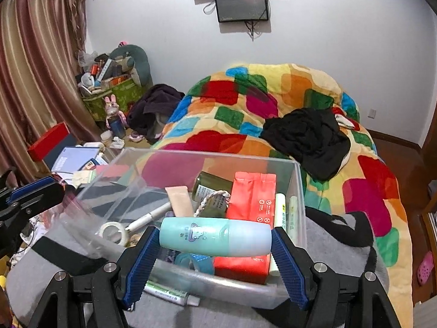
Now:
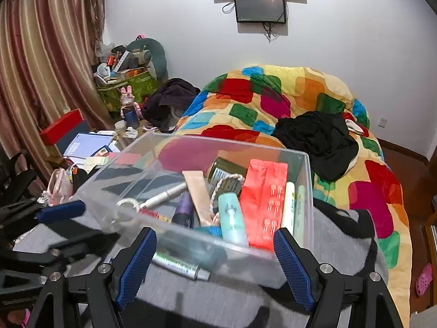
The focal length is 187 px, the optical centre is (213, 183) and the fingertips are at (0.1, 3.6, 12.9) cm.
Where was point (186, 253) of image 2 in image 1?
[174, 279]
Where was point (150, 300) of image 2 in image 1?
[142, 327]
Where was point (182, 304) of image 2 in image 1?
out of view
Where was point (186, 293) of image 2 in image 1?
[178, 319]
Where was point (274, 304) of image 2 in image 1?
[269, 326]
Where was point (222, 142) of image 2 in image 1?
[205, 155]
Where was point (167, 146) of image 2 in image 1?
[149, 161]
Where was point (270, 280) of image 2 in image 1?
[263, 301]
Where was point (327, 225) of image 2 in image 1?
[322, 235]
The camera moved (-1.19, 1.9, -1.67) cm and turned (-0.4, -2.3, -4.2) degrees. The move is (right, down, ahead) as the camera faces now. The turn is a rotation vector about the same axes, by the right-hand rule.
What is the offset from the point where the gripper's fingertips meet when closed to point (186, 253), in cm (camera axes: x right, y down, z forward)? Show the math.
In image 1: (174, 279)
Lens distortion: too large to triangulate
Estimated depth ≈ 17.1 cm
Right of the camera ≈ -2.6 cm
Down from the camera ≈ 6.8 cm
From the fingertips = (right, down, depth) - fingertips = (-2.6, 6.8, 17.1) - (0.1, 3.6, 12.9) = (-2.7, 3.2, 4.2) cm
Between the fingers? no
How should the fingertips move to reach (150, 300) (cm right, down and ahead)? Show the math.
In image 1: (142, 327)
Lens distortion: too large to triangulate
Estimated depth ≈ 15.8 cm
Right of the camera ≈ -6.5 cm
Down from the camera ≈ 12.2 cm
From the fingertips = (right, down, depth) - fingertips = (-6.5, 12.2, 15.8) - (0.1, 3.6, 12.9) = (-6.6, 8.6, 2.9) cm
Between the fingers? no
